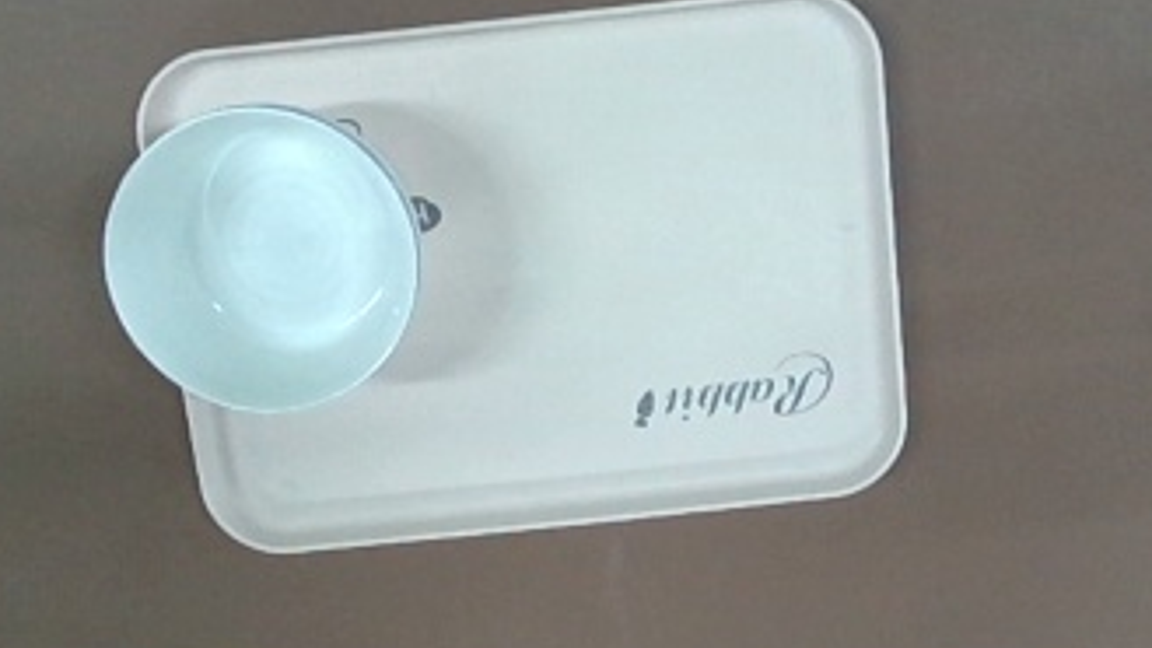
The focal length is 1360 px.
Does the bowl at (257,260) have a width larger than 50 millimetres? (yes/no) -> yes
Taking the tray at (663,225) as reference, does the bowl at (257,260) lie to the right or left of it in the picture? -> left
